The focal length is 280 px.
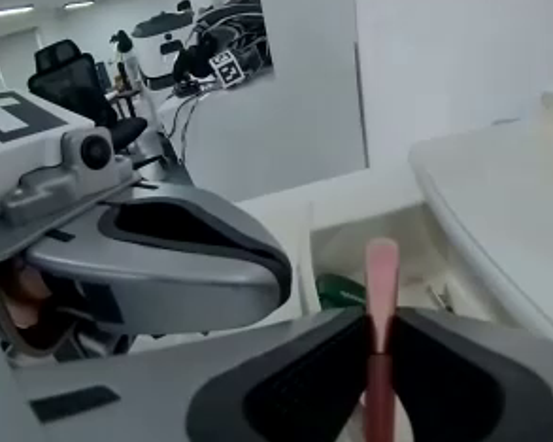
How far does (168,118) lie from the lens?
828 mm

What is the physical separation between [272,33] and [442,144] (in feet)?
2.323

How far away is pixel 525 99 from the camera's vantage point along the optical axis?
0.186 meters

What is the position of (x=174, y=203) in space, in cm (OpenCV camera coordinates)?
(-5.1, -0.8, 15.2)

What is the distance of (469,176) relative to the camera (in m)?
0.138

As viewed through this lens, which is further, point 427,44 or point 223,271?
point 427,44

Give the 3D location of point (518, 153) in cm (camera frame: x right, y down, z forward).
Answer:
(15.3, -3.9, 13.6)

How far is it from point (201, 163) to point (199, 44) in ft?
1.224

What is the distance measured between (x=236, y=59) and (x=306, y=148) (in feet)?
1.134

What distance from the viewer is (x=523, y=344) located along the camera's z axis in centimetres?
5.6

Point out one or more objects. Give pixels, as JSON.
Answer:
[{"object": "slim red makeup pencil", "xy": [380, 427]}]

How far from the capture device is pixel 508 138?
0.493ft

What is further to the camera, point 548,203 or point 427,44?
point 427,44

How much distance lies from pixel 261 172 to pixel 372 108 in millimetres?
418

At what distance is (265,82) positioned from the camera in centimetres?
78.3

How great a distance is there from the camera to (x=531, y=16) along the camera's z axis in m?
0.142

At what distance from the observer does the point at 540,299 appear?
0.253ft

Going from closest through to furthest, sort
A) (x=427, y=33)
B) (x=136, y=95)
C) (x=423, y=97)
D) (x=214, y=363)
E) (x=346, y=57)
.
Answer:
(x=214, y=363), (x=427, y=33), (x=423, y=97), (x=346, y=57), (x=136, y=95)
